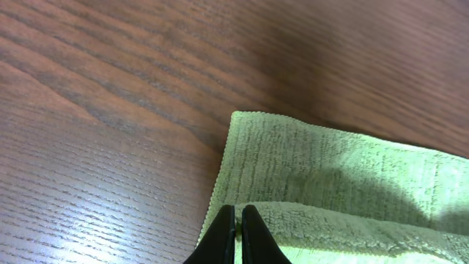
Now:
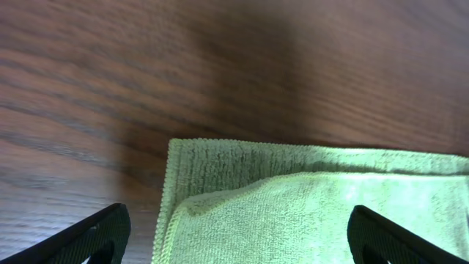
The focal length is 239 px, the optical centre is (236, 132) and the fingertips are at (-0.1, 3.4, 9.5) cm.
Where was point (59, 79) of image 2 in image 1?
[150, 46]
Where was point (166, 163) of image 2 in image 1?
[228, 131]
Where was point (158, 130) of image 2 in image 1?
[221, 99]
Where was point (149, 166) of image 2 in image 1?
[209, 128]
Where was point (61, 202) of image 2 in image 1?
[138, 145]
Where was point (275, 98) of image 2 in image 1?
[330, 85]
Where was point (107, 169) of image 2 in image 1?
[175, 124]
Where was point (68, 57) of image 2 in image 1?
[158, 29]
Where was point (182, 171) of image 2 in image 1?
[240, 138]
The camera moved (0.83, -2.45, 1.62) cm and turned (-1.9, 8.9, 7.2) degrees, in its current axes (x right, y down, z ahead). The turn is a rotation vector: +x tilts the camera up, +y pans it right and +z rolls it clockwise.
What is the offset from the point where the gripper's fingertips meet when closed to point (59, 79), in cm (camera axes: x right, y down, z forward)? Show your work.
Match in image 1: (150, 46)
Lens distortion: small
Corrected for the turn = (150, 46) rotated by (1.9, -8.9, -7.2) degrees = (92, 45)
Disparity in y = 45 - 79 = -34 px
Pixels from centre = 45 - 132 = -87 px
Depth = (focal length * move down - pixels from centre * move ahead) / disparity = (239 * (-2.45) - (-87) * 1.62) / (-34) = (-585.55 - (-140.94)) / (-34) = -444.61 / (-34) = 13.1 cm
Right of the camera = (x - centre x) * depth / focal length = (59 - 236) * 13.1 / 239 = -9.7 cm
Down from the camera = (y - centre y) * depth / focal length = (79 - 132) * 13.1 / 239 = -2.9 cm
Offset = (right, down, depth) - fingertips = (-9.7, -2.9, 13.1) - (-0.1, 3.4, 9.5) = (-9.6, -6.3, 3.6) cm
Between the fingers? no
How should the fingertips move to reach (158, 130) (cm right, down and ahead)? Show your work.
Match in image 1: (221, 99)
Lens distortion: small
Corrected for the turn = (221, 99) rotated by (1.9, -8.9, -7.2) degrees = (178, 95)
Disparity in y = 95 - 130 = -35 px
Pixels from centre = 95 - 132 = -37 px
Depth = (focal length * move down - pixels from centre * move ahead) / disparity = (239 * (-2.45) - (-37) * 1.62) / (-35) = (-585.55 - (-59.94)) / (-35) = -525.61 / (-35) = 15.0 cm
Right of the camera = (x - centre x) * depth / focal length = (158 - 236) * 15.0 / 239 = -4.9 cm
Down from the camera = (y - centre y) * depth / focal length = (130 - 132) * 15.0 / 239 = -0.1 cm
Offset = (right, down, depth) - fingertips = (-4.9, -0.1, 15.0) - (-0.1, 3.4, 9.5) = (-4.8, -3.5, 5.5) cm
Between the fingers? no
